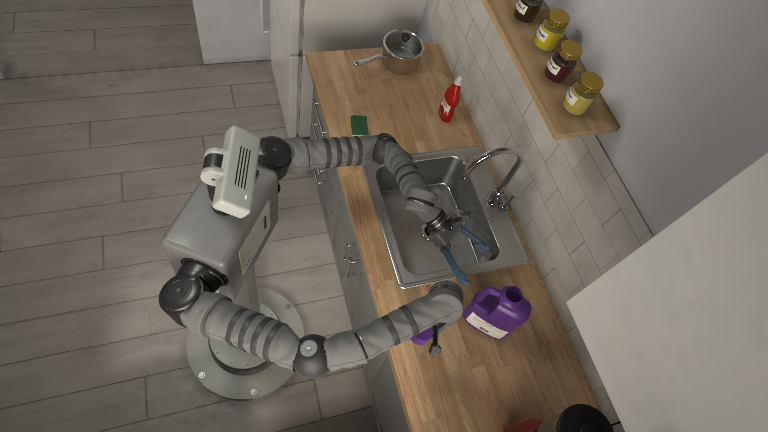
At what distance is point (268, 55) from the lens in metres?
3.34

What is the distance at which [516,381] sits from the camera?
164.1 cm

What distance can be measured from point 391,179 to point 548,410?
1008mm

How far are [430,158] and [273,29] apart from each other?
1.45 meters

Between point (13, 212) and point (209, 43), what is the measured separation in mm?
1420

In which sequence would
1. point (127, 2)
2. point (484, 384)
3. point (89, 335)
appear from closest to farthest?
point (484, 384) < point (89, 335) < point (127, 2)

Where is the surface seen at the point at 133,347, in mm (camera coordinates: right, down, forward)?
(-1151, 604, 2358)

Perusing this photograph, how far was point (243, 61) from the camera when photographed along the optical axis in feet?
10.97

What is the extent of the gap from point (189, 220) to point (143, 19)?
2.67 meters

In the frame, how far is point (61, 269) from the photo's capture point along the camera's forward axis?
247.8 centimetres

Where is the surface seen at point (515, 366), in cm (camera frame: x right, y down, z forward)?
(42.7, 48.8, 166.5)

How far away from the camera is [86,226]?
102.54 inches

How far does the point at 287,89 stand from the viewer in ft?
8.97

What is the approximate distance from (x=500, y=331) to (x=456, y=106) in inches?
35.96

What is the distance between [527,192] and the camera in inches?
72.91

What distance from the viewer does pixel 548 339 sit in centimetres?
173.1

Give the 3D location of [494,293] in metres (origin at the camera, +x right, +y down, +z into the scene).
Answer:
(0.332, 0.233, 1.542)

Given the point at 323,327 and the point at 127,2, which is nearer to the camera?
the point at 323,327

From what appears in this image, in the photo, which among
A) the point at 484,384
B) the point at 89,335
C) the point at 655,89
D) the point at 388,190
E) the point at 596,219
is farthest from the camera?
the point at 89,335

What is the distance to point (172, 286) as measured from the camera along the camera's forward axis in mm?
1252

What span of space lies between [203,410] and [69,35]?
2475mm

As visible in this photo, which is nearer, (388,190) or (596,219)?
(596,219)

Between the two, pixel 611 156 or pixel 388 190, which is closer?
pixel 611 156
